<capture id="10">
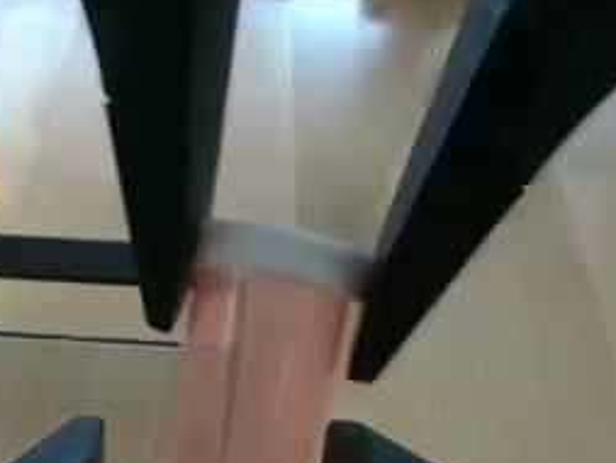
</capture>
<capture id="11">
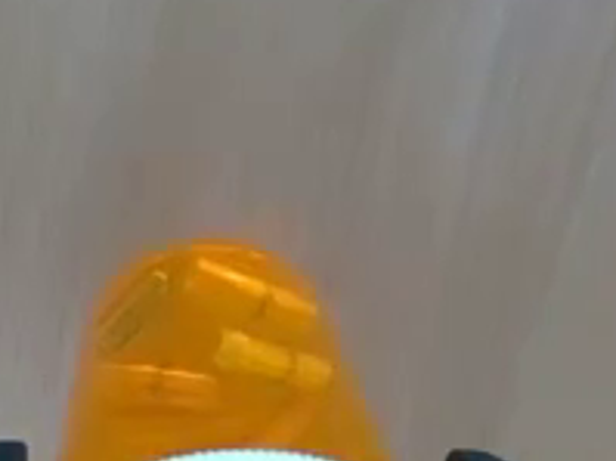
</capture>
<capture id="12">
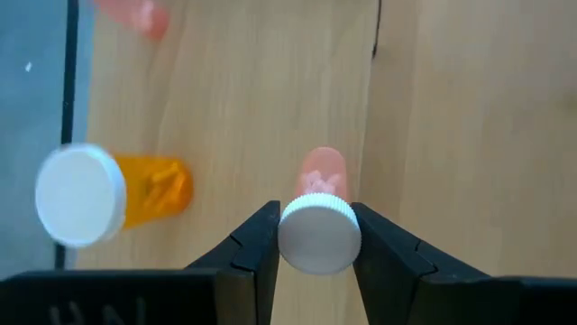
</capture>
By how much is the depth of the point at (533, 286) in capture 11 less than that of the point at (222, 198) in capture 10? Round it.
9 cm
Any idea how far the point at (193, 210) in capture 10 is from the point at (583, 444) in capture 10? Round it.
About 29 cm
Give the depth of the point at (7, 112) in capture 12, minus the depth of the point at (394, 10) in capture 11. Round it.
116 cm
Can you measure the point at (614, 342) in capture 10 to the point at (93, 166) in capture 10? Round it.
About 27 cm
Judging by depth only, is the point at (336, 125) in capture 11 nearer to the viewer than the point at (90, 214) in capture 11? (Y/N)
N
